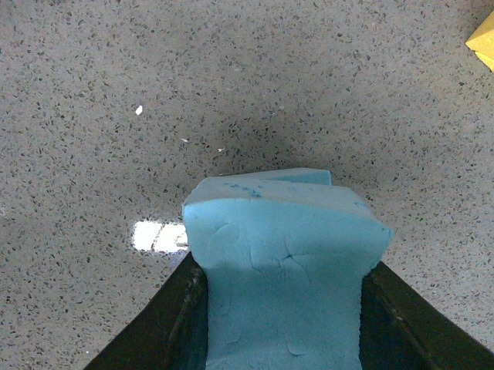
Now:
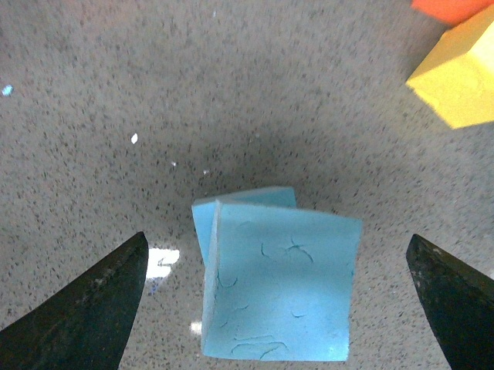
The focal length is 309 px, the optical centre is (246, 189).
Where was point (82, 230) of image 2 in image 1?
[83, 213]
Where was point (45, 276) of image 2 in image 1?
[45, 263]
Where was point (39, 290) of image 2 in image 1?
[39, 277]
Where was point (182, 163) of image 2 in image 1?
[194, 140]
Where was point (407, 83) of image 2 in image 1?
[468, 44]
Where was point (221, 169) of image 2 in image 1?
[239, 147]
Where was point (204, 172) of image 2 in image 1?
[219, 150]
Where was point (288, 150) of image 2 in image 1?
[317, 125]
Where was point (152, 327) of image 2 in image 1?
hidden
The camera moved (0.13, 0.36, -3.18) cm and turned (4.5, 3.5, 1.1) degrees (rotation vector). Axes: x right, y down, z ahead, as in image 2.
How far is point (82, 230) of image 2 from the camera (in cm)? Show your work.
Same point in image 1: (83, 213)
Lens distortion: small
Corrected for the turn = (83, 213) rotated by (-4.5, -3.5, -1.1) degrees = (57, 242)
Shift in x = 57 − 82 = -25 px
Pixels from centre = 57 − 246 = -189 px
Depth = (focal length × move right − pixels from centre × move ahead) / shift = (309 × 0.13 − (-189) × (-3.18)) / (-25) = (40.17 − 601.02) / (-25) = -560.85 / (-25) = 22.4 cm
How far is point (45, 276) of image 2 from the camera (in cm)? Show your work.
Same point in image 1: (45, 263)
Lens distortion: small
Corrected for the turn = (45, 263) rotated by (-4.5, -3.5, -1.1) degrees = (14, 297)
Shift in x = 14 − 45 = -31 px
Pixels from centre = 14 − 246 = -232 px
Depth = (focal length × move right − pixels from centre × move ahead) / shift = (309 × 0.13 − (-232) × (-3.18)) / (-31) = (40.17 − 737.76) / (-31) = -697.59 / (-31) = 22.5 cm
